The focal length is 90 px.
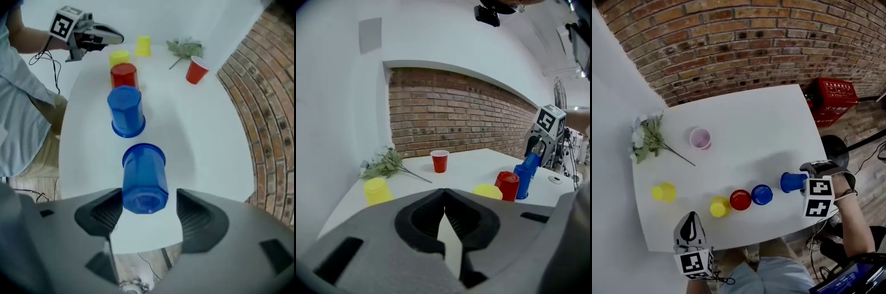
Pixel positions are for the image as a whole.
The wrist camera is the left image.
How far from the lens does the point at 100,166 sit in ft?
0.53

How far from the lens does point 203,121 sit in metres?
0.21

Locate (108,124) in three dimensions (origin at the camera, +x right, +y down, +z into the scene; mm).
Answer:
(-87, -51, 182)

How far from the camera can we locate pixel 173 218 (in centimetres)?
14.9

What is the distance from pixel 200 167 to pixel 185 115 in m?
0.13

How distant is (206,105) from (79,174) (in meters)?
0.39

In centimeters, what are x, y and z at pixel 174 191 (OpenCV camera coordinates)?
(5.6, 9.4, 16.3)

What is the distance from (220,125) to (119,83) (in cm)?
29.6

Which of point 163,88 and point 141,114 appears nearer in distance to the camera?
point 141,114

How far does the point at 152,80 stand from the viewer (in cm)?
22.5

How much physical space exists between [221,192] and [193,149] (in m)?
0.14

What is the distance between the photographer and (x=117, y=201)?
76mm

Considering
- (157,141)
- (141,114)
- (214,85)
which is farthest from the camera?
(214,85)

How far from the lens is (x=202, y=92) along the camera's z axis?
0.783 ft

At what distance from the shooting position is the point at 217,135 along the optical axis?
20.5 cm

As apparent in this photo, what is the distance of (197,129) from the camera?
7.93 inches

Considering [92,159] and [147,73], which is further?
[147,73]
